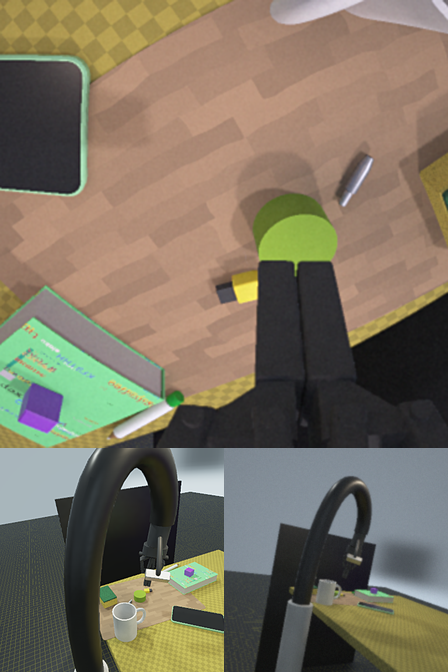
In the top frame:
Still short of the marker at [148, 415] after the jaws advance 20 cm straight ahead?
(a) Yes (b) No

b

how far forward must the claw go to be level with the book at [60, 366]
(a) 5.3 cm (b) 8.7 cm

a

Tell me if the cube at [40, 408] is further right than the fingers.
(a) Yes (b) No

b

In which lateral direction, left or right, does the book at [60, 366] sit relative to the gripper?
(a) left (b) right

a

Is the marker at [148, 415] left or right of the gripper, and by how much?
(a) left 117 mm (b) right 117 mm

a

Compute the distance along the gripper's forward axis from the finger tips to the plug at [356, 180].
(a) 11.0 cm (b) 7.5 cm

a

